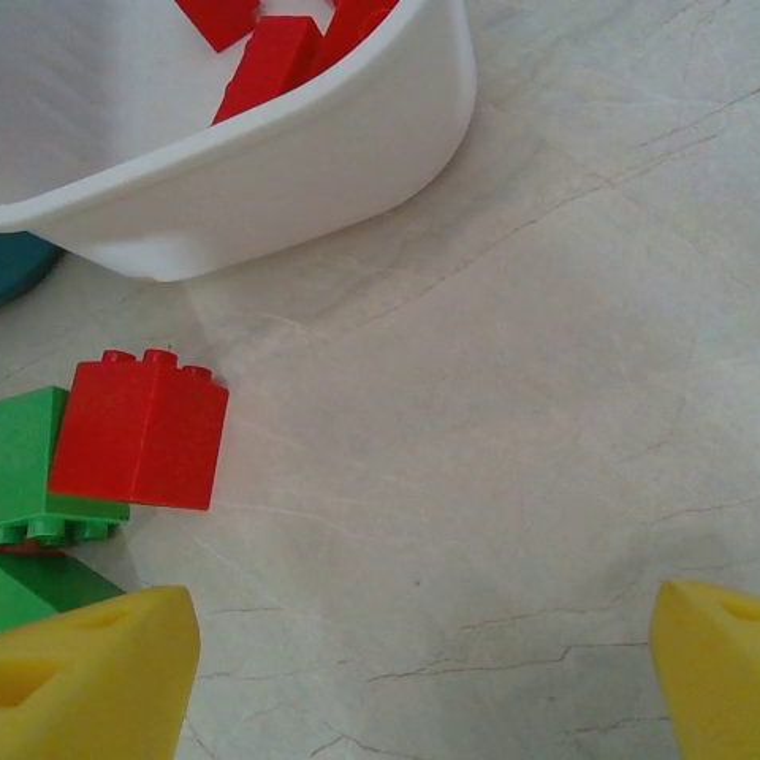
If this photo were flipped vertically, which side of the red lego seen at (143, 420) would the green brick seen at (13, 589) appear on, left or right? Answer: left
Moving the center of a region of interest from the red lego seen at (143, 420) over to the green brick seen at (13, 589), is the horizontal move to the right or left? Answer: left
Scanning the photo from top to bottom, do you reach the green brick seen at (13, 589) after the red lego seen at (143, 420)? Answer: yes
Is a rightward sweep from the image centre the one that risks meeting the white container seen at (65, 111)? Answer: no
